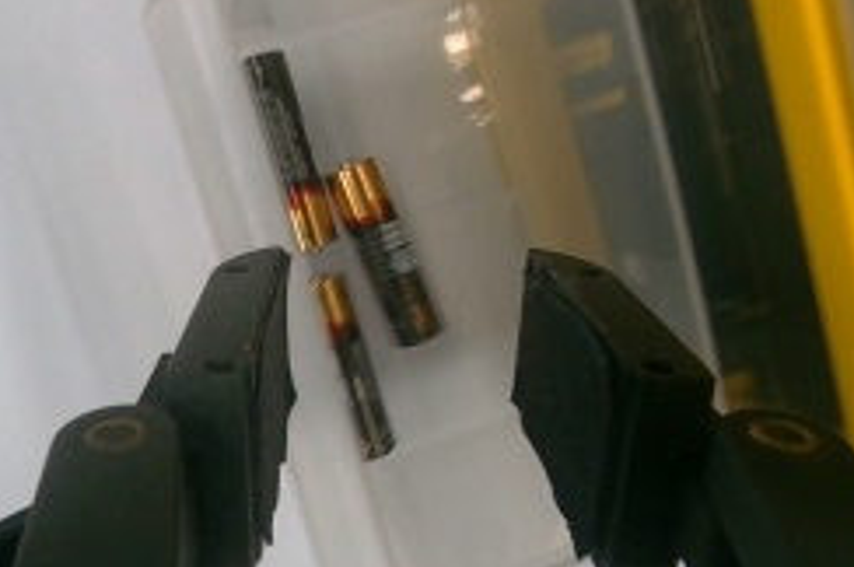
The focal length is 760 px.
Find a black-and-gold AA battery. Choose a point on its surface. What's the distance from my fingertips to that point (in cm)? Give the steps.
Where the fingertips would meet: at (405, 338), depth: about 11.2 cm
Black-and-gold AA battery: at (358, 190), depth: about 20.5 cm
Forward = object depth - fingertip depth = 20.5 - 11.2 = 9.3 cm
Right of the fingertips: about -0.5 cm
Down from the fingertips: about -3.4 cm
Total distance = sqrt(forward^2 + right^2 + down^2) = sqrt(9.3^2 + (-0.5)^2 + (-3.4)^2) = 9.9 cm
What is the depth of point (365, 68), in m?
0.225
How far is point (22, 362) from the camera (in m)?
0.216
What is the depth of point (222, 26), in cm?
12.1
